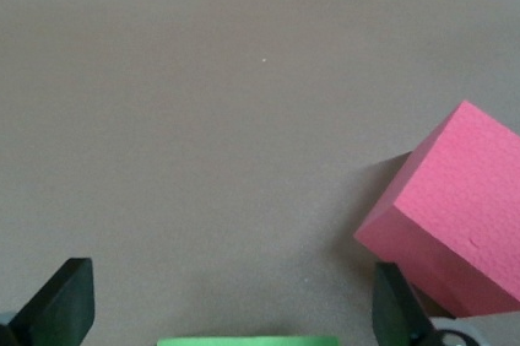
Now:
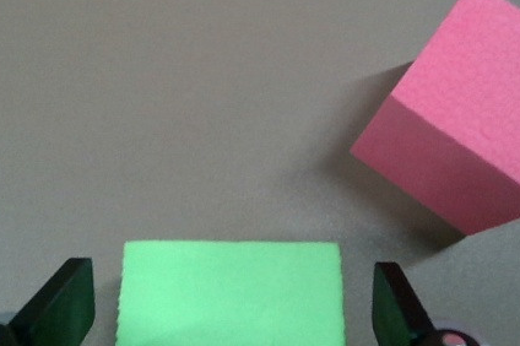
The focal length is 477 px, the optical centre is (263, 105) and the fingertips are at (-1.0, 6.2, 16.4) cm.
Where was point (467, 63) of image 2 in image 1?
[459, 176]
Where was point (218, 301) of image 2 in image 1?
out of view
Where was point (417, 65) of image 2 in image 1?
[416, 178]
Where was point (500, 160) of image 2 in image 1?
[486, 266]
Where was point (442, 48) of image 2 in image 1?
[437, 162]
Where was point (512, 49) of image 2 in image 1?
[497, 163]
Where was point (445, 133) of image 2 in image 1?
[439, 240]
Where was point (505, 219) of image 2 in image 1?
[490, 311]
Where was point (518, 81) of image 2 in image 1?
[502, 193]
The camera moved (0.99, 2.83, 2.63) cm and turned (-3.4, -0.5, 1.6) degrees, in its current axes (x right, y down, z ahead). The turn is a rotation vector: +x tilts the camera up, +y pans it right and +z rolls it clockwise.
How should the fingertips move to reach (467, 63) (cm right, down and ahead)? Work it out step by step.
Same point in image 1: (459, 176)
Lens distortion: small
Without the rotation = (459, 176) rotated by (3.4, 0.5, -1.6) degrees = (464, 142)
Disparity in y = 142 − 63 = 79 px
Pixels from centre = 142 − 105 = 37 px
Depth = (focal length × move down − pixels from centre × move ahead) ÷ disparity = (477 × 2.83 − 37 × 2.63) ÷ 79 = (1349.91 − 97.31) ÷ 79 = 1252.6 ÷ 79 = 15.9 cm
Right of the camera = (x − centre x) × depth ÷ focal length = (467 − 263) × 15.9 ÷ 477 = 6.8 cm
Down from the camera = (y − centre y) × depth ÷ focal length = (63 − 105) × 15.9 ÷ 477 = -1.4 cm
From the fingertips = (right, down, depth) − fingertips = (6.8, -1.4, 15.9) − (-1.0, 6.2, 16.4) = (7.8, -7.6, -0.5) cm
Between the fingers? no
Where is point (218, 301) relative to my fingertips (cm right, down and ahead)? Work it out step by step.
Same point in image 1: out of view, so can't triangulate
Depth by eye ≈ 12.5 cm
Right of the camera = (x − centre x) × depth ÷ focal length = (218 − 263) × 12.5 ÷ 477 = -1.2 cm
Down from the camera = (y − centre y) × depth ÷ focal length = (301 − 105) × 12.5 ÷ 477 = 5.1 cm
From the fingertips = (right, down, depth) − fingertips = (-1.2, 5.1, 12.5) − (-1.0, 6.2, 16.4) = (-0.2, -1.1, -3.9) cm
Between the fingers? maybe
